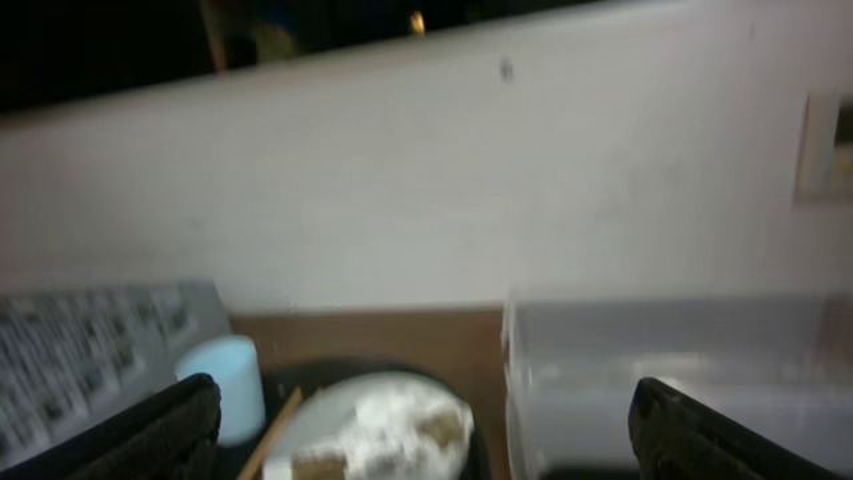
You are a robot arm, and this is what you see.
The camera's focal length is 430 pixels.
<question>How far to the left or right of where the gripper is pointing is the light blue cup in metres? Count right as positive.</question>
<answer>-0.218</answer>
